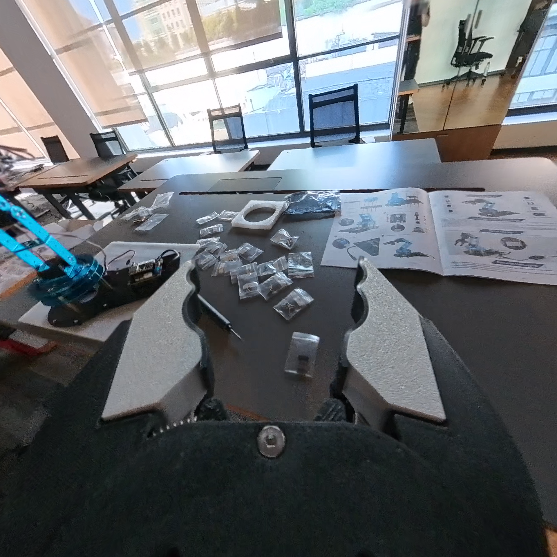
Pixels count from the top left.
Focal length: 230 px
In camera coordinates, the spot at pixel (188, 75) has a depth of 3.40 metres.
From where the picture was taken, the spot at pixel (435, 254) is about 0.42 metres away.
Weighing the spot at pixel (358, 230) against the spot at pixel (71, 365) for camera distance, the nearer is the spot at pixel (358, 230).
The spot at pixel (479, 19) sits 1.85 metres from the camera.
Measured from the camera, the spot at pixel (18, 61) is 3.69 metres away.
